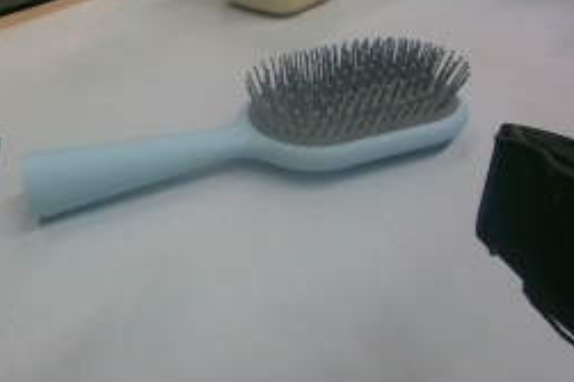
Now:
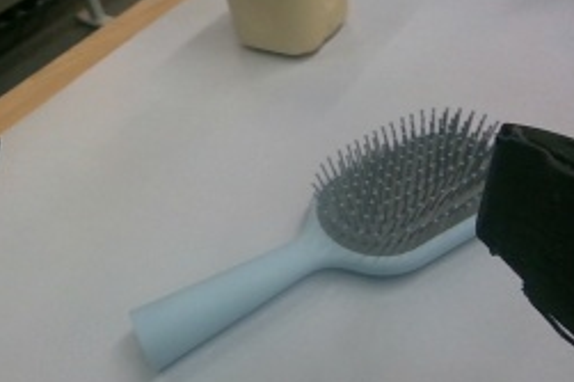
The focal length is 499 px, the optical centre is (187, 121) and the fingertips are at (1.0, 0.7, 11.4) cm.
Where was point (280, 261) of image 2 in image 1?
[194, 141]
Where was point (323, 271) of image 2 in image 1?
[240, 161]
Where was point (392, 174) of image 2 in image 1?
[336, 76]
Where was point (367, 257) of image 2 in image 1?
[286, 145]
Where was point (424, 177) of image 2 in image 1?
[370, 83]
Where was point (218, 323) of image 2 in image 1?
[113, 184]
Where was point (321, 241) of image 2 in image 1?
[243, 129]
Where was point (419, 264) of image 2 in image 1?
[345, 165]
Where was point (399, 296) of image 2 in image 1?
[317, 196]
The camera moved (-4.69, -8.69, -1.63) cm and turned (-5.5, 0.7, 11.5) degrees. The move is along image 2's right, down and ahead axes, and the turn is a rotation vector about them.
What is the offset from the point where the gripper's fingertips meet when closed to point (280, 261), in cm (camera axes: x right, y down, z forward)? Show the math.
In image 1: (194, 141)
Lens distortion: small
Without the rotation = (194, 141) rotated by (5.5, -0.7, -11.5) degrees = (187, 92)
Disparity in y = 92 - 261 = -169 px
Pixels from centre = 92 - 121 = -29 px
Depth = (focal length * move down - pixels from centre * move ahead) / disparity = (499 * (-8.69) - (-29) * (-1.63)) / (-169) = (-4336.31 - 47.27) / (-169) = -4383.58 / (-169) = 25.9 cm
Right of the camera = (x - centre x) * depth / focal length = (280 - 187) * 25.9 / 499 = 4.8 cm
Down from the camera = (y - centre y) * depth / focal length = (261 - 121) * 25.9 / 499 = 7.3 cm
From the fingertips = (right, down, depth) - fingertips = (4.8, 7.3, 25.9) - (1.0, 0.7, 11.4) = (3.8, 6.6, 14.5) cm
Between the fingers? no
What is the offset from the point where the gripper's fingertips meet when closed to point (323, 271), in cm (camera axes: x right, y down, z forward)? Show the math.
In image 1: (240, 161)
Lens distortion: small
Without the rotation = (240, 161) rotated by (5.5, -0.7, -11.5) degrees = (236, 103)
Disparity in y = 103 - 271 = -168 px
Pixels from centre = 103 - 121 = -18 px
Depth = (focal length * move down - pixels from centre * move ahead) / disparity = (499 * (-8.69) - (-18) * (-1.63)) / (-168) = (-4336.31 - 29.34) / (-168) = -4365.65 / (-168) = 26.0 cm
Right of the camera = (x - centre x) * depth / focal length = (323 - 187) * 26.0 / 499 = 7.1 cm
Down from the camera = (y - centre y) * depth / focal length = (271 - 121) * 26.0 / 499 = 7.8 cm
From the fingertips = (right, down, depth) - fingertips = (7.1, 7.8, 26.0) - (1.0, 0.7, 11.4) = (6.1, 7.1, 14.6) cm
Between the fingers? no
